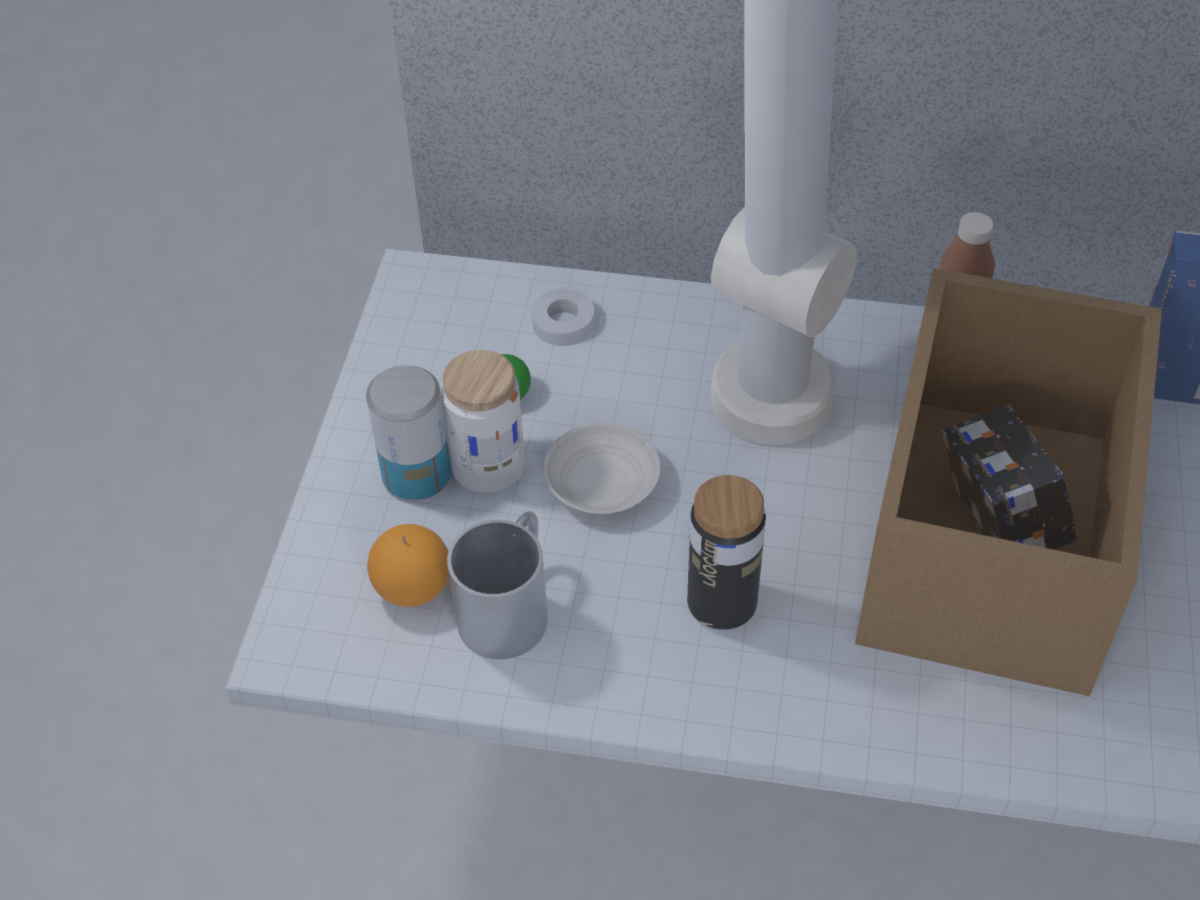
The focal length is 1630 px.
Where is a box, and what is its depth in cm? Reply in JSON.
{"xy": [1010, 480], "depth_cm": 139.1}
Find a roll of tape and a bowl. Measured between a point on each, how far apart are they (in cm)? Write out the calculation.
Roll of tape: at (567, 328), depth ≈ 163.5 cm
Bowl: at (601, 468), depth ≈ 153.9 cm
Gap in the image plane ≈ 14.3 cm
Depth gap = 163.5 − 153.9 = 9.6 cm
Distance = √(gap in the image plane² + depth gap²) = √(14.3² + 9.6²) = 17.2 cm
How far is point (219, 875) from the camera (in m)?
1.98
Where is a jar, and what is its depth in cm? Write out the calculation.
Location: (483, 420)
Edge pixels: (446, 425), (520, 416)
Apparent size = √((520 − 446)² + (425 − 416)²) = 75 px
Physical size ≈ 6.6 cm
Distance = focal length × physical size ÷ apparent size = 1630 × 6.6 ÷ 75 = 143.4 cm
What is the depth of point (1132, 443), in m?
1.33
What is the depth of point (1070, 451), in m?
1.54
